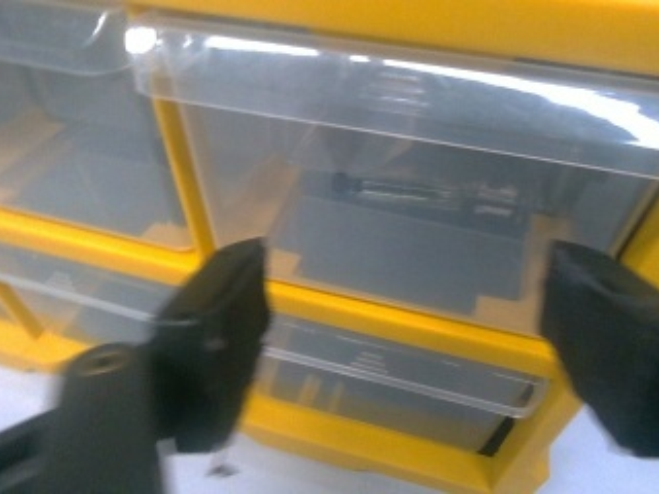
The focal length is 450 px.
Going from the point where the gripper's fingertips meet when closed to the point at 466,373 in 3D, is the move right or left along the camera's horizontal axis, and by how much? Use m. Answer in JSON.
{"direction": "right", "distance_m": 0.028}

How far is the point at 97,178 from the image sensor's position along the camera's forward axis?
14.8 cm

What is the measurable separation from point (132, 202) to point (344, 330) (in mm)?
81

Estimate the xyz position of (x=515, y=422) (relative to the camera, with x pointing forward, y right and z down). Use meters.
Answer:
(0.169, 0.072, 0.068)

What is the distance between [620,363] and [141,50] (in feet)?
0.36

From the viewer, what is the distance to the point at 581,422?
23.4 centimetres

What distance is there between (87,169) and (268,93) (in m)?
0.08

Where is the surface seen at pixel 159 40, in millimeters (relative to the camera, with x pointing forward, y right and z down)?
(97, -36, -44)

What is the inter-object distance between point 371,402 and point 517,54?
0.507ft

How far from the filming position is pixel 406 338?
0.461 ft

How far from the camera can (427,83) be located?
0.09 metres

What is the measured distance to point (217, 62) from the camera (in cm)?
9.5

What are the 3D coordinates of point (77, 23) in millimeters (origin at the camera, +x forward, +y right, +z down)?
(101, -55, -49)

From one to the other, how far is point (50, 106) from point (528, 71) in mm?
128

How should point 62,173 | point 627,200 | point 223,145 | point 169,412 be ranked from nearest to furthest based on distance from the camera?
1. point 169,412
2. point 627,200
3. point 223,145
4. point 62,173

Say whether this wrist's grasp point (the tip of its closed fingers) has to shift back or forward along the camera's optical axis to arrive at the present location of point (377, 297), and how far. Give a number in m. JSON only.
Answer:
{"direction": "forward", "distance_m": 0.027}

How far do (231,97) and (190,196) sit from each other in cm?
4.6

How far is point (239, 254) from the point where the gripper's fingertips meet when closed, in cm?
4.0

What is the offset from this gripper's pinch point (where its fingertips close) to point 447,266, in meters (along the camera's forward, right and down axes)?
(0.012, 0.017, -0.001)

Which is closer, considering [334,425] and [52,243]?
[52,243]

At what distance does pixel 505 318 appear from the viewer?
0.420 feet

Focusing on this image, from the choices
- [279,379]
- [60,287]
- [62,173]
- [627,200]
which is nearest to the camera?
[627,200]

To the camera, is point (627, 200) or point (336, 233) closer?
point (627, 200)

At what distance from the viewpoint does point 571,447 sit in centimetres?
22.5

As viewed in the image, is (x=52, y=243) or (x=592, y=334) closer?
(x=592, y=334)

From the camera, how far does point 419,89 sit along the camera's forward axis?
3.37 inches

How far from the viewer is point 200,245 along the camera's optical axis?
14.7 centimetres
